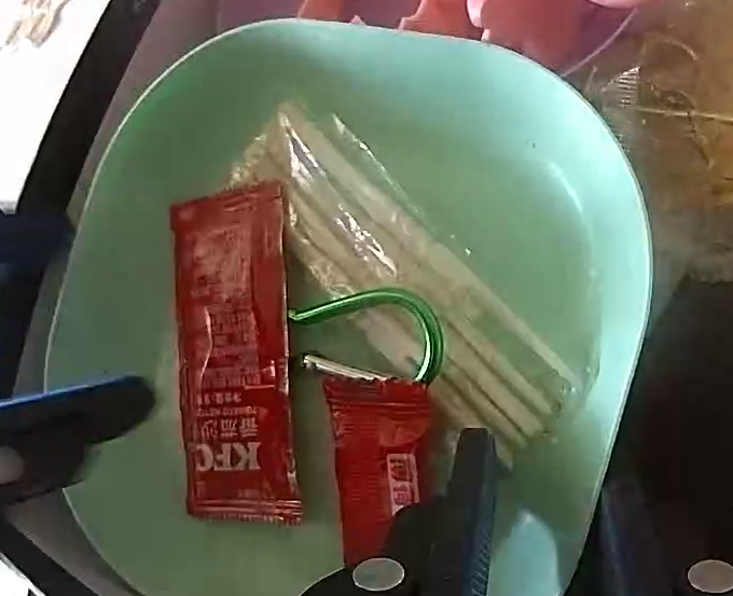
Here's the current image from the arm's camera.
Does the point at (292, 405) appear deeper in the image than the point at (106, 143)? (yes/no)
No.
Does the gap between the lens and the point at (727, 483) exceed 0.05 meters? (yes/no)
Yes.
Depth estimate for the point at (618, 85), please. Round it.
0.14 meters.
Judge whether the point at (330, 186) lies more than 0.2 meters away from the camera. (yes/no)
No.
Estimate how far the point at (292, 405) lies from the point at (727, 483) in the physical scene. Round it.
0.09 meters.
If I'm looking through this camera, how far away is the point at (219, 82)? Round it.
0.15 meters.
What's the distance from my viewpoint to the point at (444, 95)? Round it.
0.13 meters.
